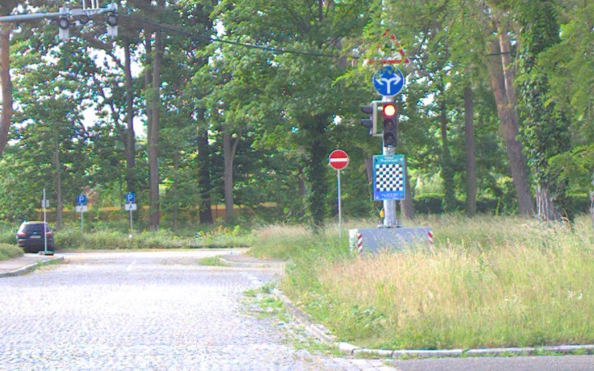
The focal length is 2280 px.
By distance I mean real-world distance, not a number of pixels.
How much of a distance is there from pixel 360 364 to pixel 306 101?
48424mm

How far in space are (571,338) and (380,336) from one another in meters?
2.87

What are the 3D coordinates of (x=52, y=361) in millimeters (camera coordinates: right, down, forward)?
(-2473, 1768, 22921)

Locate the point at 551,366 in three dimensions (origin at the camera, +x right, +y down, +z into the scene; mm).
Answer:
(2401, 1706, 21645)

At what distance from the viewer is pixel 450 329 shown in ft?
81.5

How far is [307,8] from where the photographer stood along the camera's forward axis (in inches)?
2908

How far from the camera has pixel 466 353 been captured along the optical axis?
24198 mm

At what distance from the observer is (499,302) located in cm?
2856

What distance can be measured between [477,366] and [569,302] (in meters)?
3.32

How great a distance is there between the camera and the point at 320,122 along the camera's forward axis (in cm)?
7403

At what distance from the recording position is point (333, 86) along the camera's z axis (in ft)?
235

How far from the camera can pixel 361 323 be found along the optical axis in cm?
2678

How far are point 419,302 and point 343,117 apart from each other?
4790 centimetres

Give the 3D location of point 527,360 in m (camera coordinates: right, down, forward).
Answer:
(2.32, 1.74, 22.97)

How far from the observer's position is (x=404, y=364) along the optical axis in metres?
23.0

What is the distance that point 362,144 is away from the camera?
73.5 meters
